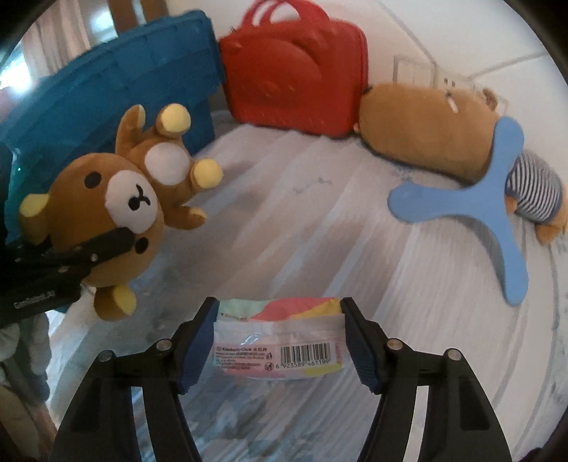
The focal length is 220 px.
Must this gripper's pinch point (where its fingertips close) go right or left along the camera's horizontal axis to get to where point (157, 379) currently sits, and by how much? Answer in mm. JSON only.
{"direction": "left", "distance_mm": 42}

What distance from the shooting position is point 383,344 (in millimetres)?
72

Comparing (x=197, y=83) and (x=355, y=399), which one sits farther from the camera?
(x=197, y=83)

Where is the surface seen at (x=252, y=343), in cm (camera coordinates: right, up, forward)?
(-1.4, -5.3, 10.4)

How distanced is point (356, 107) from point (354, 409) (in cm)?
40.9

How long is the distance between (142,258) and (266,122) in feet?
1.224

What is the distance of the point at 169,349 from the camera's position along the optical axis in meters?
0.069

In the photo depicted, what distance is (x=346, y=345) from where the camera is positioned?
102mm

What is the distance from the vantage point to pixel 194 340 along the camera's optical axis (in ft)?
0.252

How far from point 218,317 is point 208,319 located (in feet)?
0.048

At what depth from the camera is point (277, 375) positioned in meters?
0.097

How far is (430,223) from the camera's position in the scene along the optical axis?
0.794 feet

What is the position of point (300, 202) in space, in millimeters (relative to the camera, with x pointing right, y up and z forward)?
(27, 51, 289)

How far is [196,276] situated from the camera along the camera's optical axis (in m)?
0.244

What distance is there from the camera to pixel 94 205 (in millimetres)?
104

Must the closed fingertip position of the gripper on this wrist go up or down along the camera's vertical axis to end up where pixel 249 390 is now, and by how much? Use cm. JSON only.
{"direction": "down", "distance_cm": 10.2}

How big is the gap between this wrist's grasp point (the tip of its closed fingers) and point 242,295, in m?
0.106

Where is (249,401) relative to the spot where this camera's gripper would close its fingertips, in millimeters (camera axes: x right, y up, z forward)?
(-30, -111, 31)

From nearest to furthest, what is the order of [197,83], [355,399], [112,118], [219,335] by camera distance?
1. [219,335]
2. [355,399]
3. [112,118]
4. [197,83]

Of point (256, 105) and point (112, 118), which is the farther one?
point (256, 105)

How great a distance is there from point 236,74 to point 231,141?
0.143 metres

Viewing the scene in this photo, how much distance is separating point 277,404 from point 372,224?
226mm

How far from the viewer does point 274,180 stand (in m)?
0.321

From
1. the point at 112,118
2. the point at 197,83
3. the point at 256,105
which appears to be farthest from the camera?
the point at 256,105

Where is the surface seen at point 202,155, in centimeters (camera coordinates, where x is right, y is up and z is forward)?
(-15.6, 17.1, 39.6)

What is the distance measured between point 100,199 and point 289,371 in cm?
15.4

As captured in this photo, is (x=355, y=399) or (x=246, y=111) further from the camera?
(x=246, y=111)
